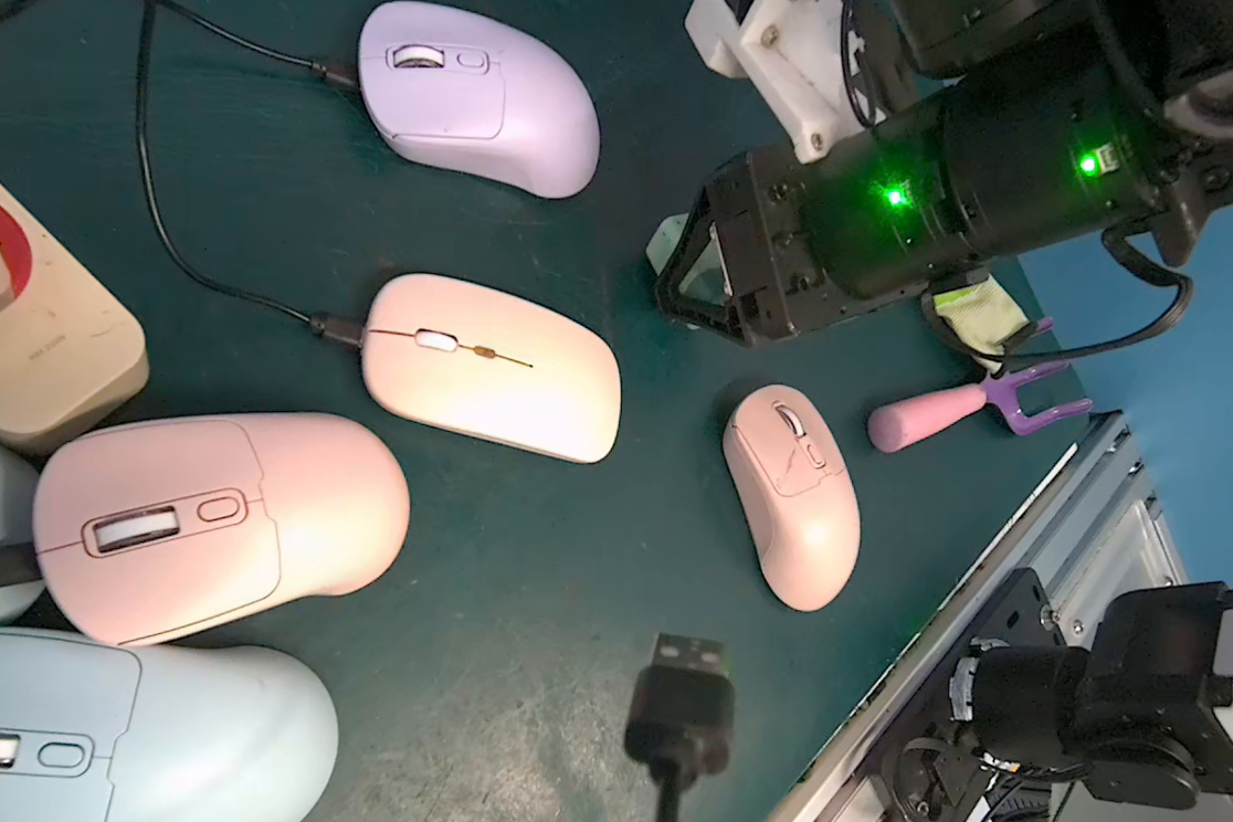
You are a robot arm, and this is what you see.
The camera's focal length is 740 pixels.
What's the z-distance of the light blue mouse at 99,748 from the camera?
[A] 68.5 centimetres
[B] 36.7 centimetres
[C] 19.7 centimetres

[C]

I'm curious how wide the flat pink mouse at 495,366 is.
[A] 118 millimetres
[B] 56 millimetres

[B]

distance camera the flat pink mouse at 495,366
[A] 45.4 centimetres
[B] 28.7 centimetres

[B]

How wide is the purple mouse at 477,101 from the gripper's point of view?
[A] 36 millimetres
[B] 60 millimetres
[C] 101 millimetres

[B]

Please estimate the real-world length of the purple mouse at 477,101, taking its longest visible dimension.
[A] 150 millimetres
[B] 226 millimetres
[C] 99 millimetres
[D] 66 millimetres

[C]

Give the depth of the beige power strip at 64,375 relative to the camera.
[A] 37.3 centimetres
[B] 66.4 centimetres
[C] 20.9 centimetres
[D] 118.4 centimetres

[C]

